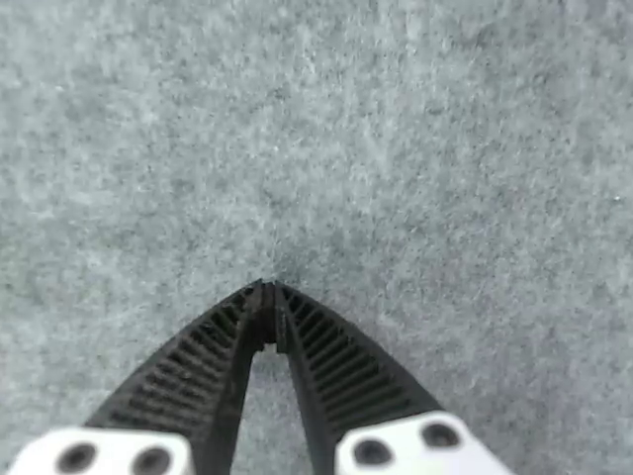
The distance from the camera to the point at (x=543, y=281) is 14 cm.
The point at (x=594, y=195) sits 14 cm from the camera.
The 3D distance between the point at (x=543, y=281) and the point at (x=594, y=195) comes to 3 cm.
